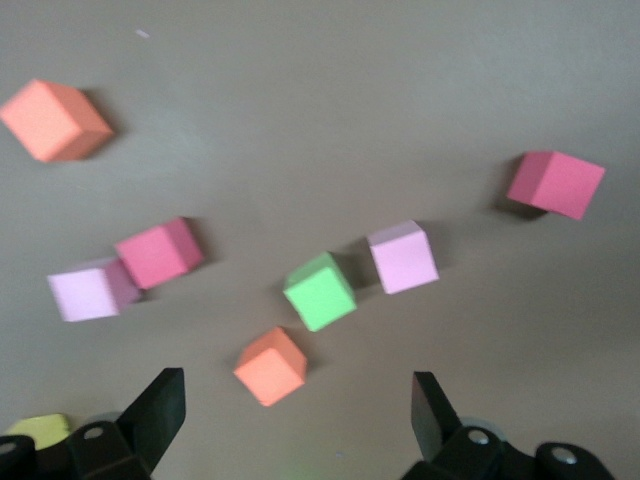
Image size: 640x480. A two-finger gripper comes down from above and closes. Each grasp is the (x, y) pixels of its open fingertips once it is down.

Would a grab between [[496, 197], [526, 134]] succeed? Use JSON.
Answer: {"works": false, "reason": "misses"}

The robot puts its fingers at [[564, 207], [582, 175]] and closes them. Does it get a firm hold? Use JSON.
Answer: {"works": false, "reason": "too_narrow"}

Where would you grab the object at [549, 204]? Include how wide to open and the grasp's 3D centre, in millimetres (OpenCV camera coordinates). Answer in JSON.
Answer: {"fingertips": [[535, 217], [570, 149]], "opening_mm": 84, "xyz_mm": [264, -69, 442]}

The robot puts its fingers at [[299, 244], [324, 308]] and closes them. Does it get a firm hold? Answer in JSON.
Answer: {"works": false, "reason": "finger_hits_object"}

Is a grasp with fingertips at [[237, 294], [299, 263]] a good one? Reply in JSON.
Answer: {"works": false, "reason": "slips"}

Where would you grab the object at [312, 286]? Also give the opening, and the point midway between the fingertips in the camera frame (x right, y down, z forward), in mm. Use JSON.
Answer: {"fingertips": [[283, 282], [357, 288]], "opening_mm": 90, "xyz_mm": [-3, 51, 476]}

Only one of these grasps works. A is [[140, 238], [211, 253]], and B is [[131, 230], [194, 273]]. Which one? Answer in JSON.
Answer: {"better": "B", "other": "finger_hits_object"}

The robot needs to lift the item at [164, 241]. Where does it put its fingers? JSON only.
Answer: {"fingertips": [[140, 220], [183, 281]]}

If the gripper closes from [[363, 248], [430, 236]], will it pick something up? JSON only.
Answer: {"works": true}

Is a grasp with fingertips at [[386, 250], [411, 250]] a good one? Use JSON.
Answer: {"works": false, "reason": "too_narrow"}

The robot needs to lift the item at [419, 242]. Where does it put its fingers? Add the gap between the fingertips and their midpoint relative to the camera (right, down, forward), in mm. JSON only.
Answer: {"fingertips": [[367, 266], [433, 244]], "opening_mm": 82, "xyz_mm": [91, 14, 461]}

